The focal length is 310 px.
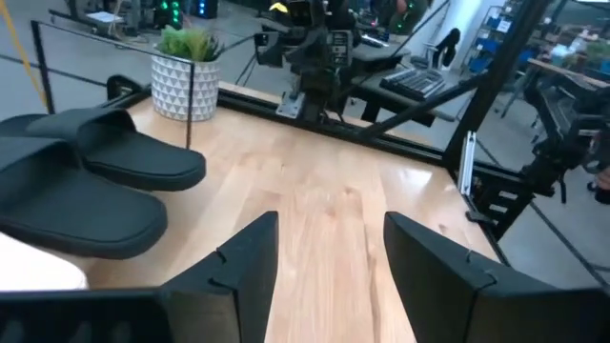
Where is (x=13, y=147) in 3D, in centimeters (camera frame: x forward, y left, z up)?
(28.6, 27.5, 2.5)

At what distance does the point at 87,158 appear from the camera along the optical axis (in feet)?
1.13

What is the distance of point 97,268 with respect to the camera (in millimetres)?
325

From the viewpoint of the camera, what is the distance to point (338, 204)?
0.53 meters

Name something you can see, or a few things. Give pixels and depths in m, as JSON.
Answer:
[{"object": "black slides", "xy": [86, 181], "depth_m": 0.313}]

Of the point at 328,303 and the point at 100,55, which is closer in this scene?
the point at 328,303

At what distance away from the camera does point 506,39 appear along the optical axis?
61.7cm

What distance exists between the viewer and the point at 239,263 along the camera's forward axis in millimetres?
68

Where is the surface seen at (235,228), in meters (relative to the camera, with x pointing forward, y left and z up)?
(0.424, 0.098, -0.074)

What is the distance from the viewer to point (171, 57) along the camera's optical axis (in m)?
0.56

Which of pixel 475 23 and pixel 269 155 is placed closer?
pixel 269 155

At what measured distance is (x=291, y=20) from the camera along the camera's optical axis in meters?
0.53

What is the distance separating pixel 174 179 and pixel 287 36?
320mm

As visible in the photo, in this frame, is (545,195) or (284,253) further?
(545,195)

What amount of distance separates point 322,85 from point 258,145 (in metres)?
0.21

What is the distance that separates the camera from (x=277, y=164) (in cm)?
58.9

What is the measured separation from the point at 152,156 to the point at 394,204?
1.340 feet

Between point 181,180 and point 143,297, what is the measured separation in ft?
1.14
